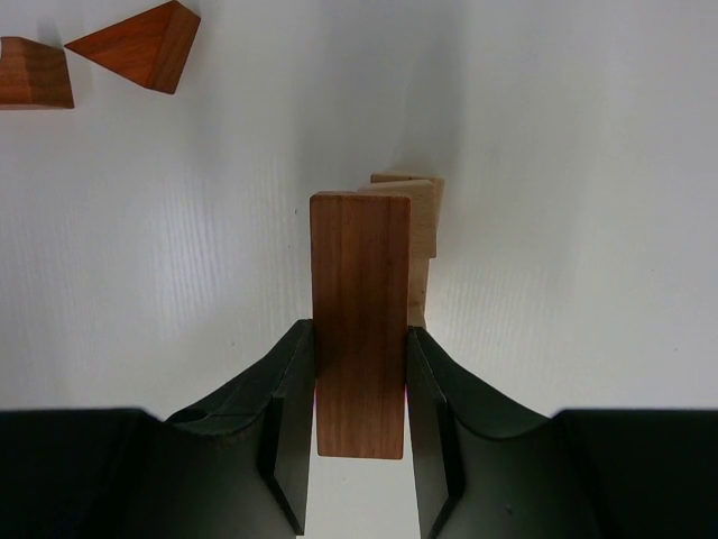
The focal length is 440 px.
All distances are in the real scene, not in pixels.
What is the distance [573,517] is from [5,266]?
0.330 meters

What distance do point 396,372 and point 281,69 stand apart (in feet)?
0.565

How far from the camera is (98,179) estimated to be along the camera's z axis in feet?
0.814

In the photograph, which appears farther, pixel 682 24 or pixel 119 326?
pixel 119 326

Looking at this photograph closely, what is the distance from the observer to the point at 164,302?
0.875 feet

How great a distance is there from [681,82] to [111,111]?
29.9 cm

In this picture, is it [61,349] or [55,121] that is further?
[61,349]

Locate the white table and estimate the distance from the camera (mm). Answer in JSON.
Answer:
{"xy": [561, 168], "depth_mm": 235}

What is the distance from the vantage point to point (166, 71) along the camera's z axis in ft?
0.712

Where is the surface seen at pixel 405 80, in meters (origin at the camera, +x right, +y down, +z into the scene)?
(0.020, -0.100, 0.227)

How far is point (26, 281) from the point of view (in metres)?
0.267

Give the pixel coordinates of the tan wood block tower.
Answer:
[420,219]

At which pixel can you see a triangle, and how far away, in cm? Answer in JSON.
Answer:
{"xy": [140, 45], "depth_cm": 20.1}

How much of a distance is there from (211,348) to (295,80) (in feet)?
0.541

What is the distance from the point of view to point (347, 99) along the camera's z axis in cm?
23.1

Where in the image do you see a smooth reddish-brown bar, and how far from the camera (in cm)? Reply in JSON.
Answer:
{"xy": [359, 281], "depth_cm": 13.3}

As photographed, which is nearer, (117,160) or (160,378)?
(117,160)

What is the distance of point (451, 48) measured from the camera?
22.2 cm

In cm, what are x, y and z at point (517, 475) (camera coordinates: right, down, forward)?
(1.7, 2.2, 4.8)

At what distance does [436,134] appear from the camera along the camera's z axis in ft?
0.765

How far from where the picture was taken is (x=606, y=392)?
269 mm
